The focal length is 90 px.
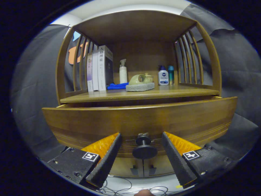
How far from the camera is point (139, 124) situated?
13.4cm

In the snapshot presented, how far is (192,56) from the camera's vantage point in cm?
28.8

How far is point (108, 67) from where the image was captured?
18.26 inches

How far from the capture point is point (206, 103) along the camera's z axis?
0.116 metres

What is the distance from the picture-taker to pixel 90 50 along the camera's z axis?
409mm

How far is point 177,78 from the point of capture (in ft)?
1.635

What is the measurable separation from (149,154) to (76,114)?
0.490 ft

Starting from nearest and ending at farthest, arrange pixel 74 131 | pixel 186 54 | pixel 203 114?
pixel 203 114
pixel 74 131
pixel 186 54

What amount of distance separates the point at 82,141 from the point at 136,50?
1.955ft

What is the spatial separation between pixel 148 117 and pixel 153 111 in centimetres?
1.5

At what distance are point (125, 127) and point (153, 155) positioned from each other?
69 millimetres

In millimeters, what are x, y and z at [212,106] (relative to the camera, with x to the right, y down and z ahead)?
(163, 20, 115)

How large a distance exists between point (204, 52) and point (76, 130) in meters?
1.203

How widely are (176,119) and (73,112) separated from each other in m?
0.187

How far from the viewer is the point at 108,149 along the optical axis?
0.300ft

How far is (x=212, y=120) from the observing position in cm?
12.1

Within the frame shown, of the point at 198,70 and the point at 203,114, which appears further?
the point at 198,70

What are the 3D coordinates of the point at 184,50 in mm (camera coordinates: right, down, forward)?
(298, -316, 359)

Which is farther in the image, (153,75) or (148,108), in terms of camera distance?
(153,75)

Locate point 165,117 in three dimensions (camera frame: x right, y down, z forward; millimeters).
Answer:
(55, 36, 128)

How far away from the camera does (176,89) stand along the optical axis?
0.247 meters

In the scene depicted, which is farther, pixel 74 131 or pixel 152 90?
pixel 152 90

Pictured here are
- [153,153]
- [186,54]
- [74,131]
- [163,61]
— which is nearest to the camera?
[153,153]
